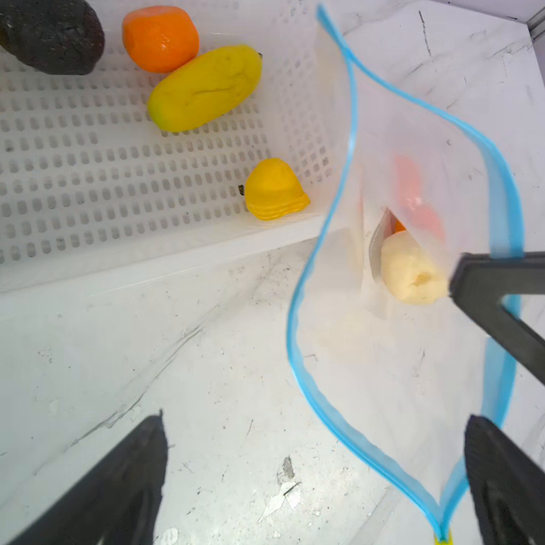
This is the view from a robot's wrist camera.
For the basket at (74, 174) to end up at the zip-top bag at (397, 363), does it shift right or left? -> Right.
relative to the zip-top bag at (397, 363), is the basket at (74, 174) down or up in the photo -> Up.
